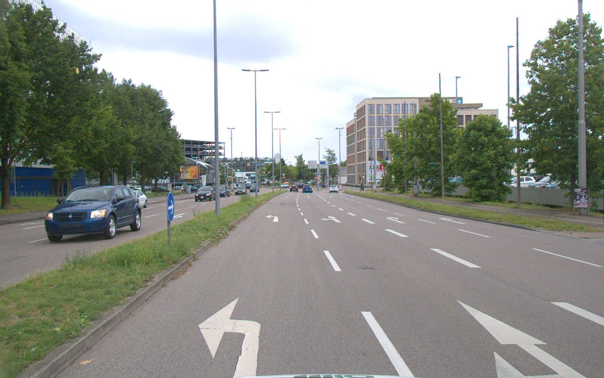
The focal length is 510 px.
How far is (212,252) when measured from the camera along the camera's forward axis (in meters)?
11.4

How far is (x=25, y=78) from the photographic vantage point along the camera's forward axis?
1132 inches

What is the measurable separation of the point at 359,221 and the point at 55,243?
12482 millimetres

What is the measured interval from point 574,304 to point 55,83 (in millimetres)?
36778

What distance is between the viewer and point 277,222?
21760 mm

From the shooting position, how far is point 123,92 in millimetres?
69938

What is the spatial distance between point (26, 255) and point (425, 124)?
46237 mm

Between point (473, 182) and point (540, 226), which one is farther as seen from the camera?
point (473, 182)

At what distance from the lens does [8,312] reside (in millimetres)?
5378

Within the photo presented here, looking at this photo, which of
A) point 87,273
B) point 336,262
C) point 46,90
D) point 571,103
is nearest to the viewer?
point 87,273

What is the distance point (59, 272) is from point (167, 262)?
169cm

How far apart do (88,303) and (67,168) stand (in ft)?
152

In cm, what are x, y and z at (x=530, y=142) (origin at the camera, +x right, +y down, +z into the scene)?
(1223, -225, 2772)

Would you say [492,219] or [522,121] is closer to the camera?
[492,219]

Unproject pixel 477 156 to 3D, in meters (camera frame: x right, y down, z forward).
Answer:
(13.23, -2.21, 39.47)

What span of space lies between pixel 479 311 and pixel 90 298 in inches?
189

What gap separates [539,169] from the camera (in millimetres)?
26855

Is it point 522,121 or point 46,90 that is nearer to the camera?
point 522,121

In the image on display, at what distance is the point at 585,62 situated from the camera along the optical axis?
28.0 metres

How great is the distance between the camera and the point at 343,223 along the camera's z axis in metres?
21.5

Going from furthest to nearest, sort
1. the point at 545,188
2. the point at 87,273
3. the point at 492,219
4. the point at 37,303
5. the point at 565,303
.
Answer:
the point at 545,188 > the point at 492,219 > the point at 87,273 > the point at 565,303 > the point at 37,303

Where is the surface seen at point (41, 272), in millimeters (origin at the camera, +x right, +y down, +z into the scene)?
(-4242, 1319, 8107)

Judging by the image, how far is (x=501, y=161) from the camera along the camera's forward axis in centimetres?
3821
